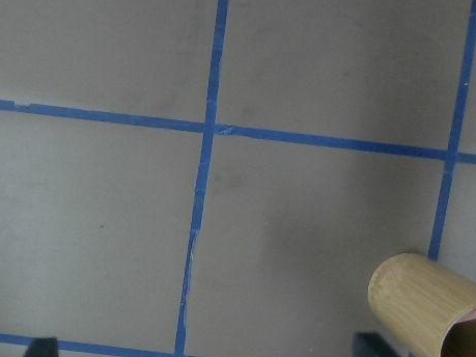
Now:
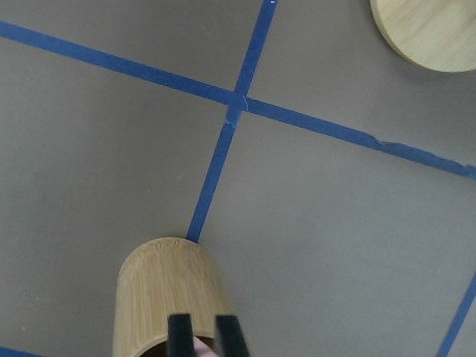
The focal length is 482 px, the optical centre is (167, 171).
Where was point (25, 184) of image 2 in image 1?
[303, 240]
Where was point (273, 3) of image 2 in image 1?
[466, 85]
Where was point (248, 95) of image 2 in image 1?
[458, 151]
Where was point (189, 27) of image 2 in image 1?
[408, 111]
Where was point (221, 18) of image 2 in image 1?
[430, 101]
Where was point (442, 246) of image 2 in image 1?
out of view
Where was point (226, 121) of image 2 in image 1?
[445, 172]
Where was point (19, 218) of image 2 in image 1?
[300, 266]
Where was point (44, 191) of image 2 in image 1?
[317, 244]
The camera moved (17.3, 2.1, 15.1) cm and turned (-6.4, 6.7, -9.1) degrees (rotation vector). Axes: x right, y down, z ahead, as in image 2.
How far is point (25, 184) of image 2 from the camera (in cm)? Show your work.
Match in image 1: (303, 240)
Lens distortion: small
Corrected for the turn = (303, 240) rotated by (6.4, -6.7, 9.1) degrees = (235, 200)
Shift in x = 235 − 25 = 210 px
Pixels from centre = 235 − 167 = 68 px
Depth = (focal length × move right − pixels from centre × move ahead) / shift = (482 × 17.3 − 68 × 15.1) / 210 = (8338.6 − 1026.8) / 210 = 7311.8 / 210 = 34.8 cm
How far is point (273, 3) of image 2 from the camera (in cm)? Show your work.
Match in image 1: (466, 85)
Lens distortion: small
Corrected for the turn = (466, 85) rotated by (6.4, -6.7, 9.1) degrees = (411, 78)
Shift in x = 411 − 273 = 138 px
Pixels from centre = 411 − 167 = 244 px
Depth = (focal length × move right − pixels from centre × move ahead) / shift = (482 × 17.3 − 244 × 15.1) / 138 = (8338.6 − 3684.4) / 138 = 4654.2 / 138 = 33.7 cm
